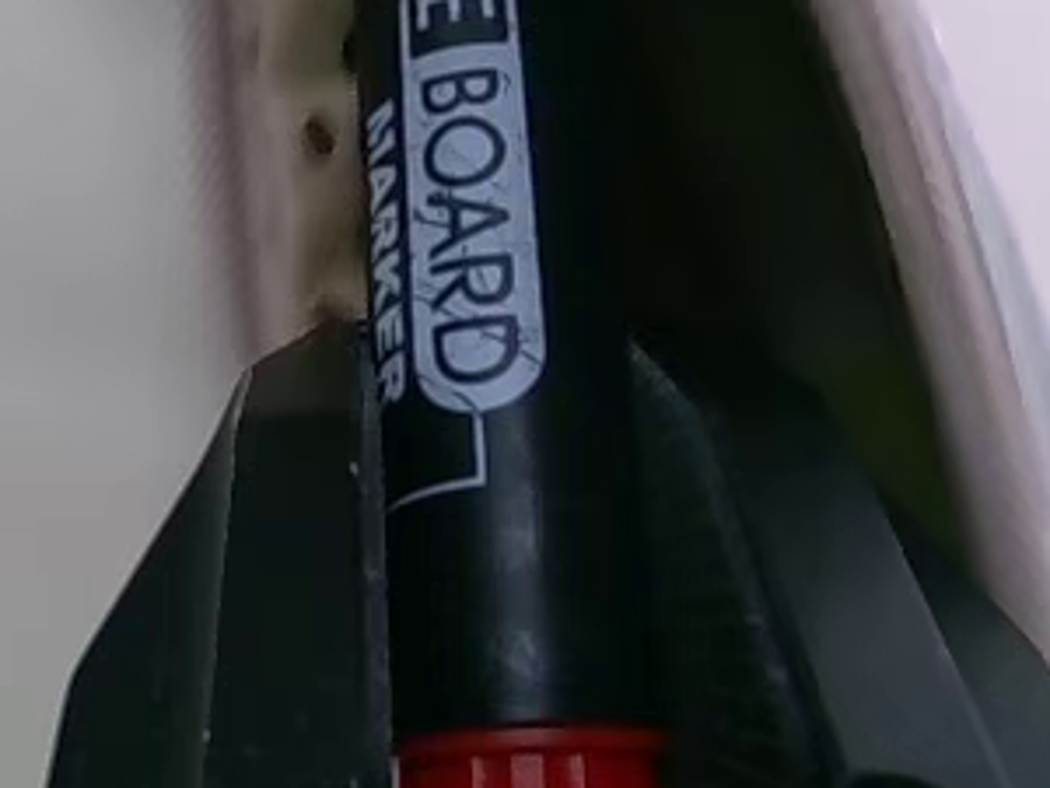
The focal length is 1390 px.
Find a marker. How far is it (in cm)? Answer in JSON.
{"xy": [530, 740], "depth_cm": 7.6}
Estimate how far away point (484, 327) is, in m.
0.085
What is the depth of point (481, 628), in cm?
7.8
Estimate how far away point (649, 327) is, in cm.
8.5
